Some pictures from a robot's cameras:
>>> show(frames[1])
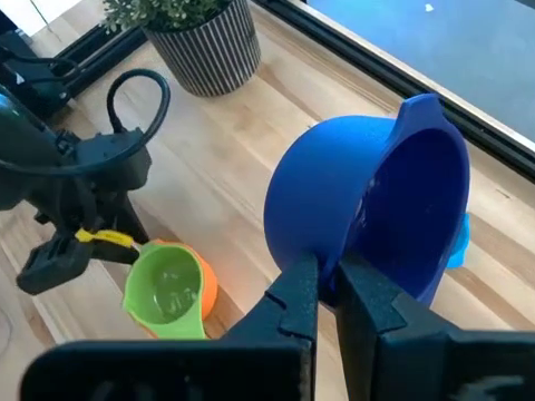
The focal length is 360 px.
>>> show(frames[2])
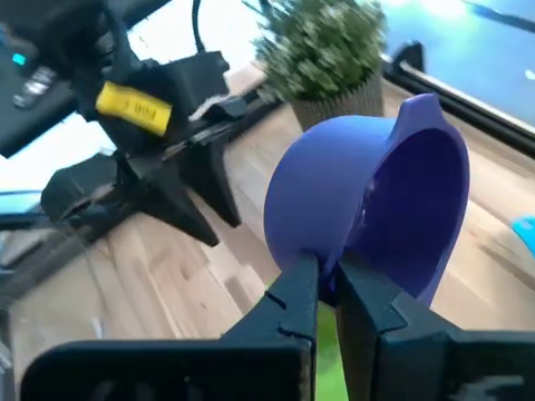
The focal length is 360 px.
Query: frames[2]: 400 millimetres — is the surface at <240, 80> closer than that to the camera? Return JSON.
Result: {"estimate": false}
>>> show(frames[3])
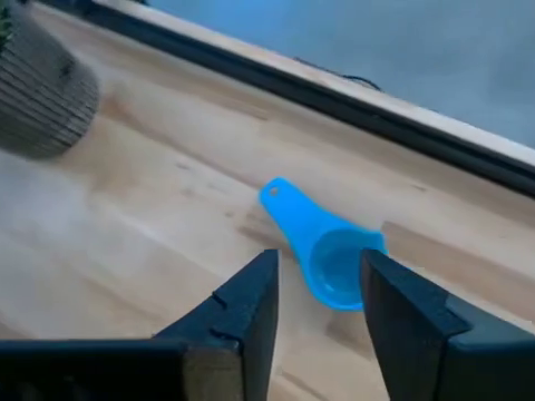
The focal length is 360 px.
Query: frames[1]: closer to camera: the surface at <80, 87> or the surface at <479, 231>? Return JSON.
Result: {"estimate": "surface at <479, 231>"}
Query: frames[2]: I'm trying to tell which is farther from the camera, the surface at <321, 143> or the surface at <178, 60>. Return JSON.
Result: {"estimate": "surface at <178, 60>"}
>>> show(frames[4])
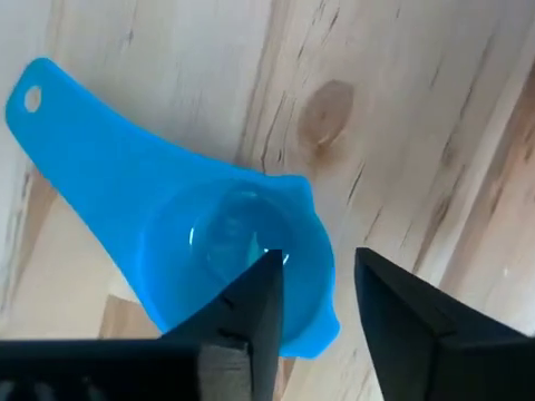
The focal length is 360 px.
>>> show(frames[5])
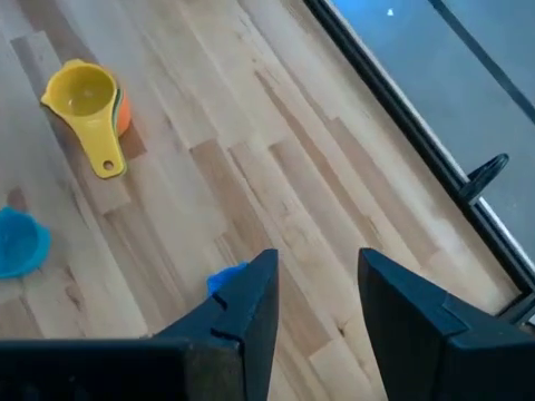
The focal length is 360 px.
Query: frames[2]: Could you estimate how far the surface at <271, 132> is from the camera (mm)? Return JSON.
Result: {"estimate_mm": 628}
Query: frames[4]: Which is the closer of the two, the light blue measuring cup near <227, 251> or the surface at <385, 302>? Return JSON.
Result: {"estimate": "surface at <385, 302>"}
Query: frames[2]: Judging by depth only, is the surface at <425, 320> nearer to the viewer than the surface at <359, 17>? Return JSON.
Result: {"estimate": true}
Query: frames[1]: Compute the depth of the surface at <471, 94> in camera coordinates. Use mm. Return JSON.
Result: {"estimate_mm": 1366}
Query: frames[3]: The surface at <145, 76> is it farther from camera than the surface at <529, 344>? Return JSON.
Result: {"estimate": true}
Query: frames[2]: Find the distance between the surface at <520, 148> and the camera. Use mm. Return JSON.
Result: {"estimate_mm": 447}
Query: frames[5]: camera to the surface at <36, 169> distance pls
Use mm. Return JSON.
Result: {"estimate_mm": 441}
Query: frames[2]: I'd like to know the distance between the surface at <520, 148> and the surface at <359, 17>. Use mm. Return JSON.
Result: {"estimate_mm": 269}
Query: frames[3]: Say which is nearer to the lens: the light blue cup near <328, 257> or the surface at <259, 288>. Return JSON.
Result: {"estimate": "surface at <259, 288>"}
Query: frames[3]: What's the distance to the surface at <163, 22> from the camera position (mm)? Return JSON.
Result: {"estimate_mm": 414}
